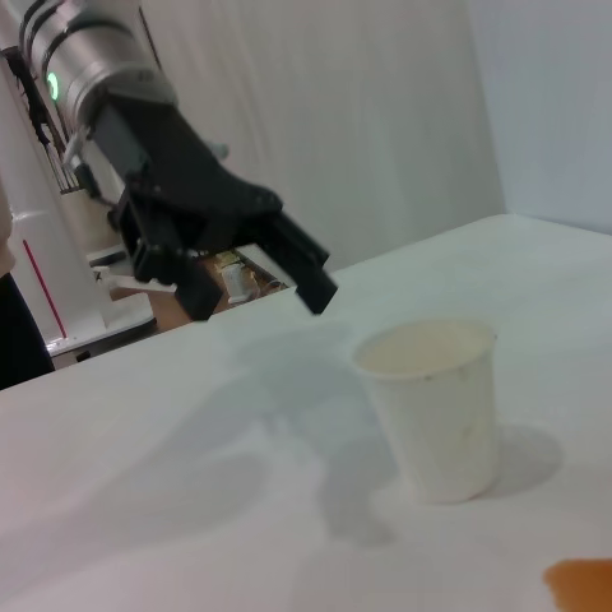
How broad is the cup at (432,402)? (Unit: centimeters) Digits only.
6.2
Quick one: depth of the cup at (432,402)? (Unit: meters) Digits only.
0.374
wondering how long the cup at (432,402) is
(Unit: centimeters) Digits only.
9.8
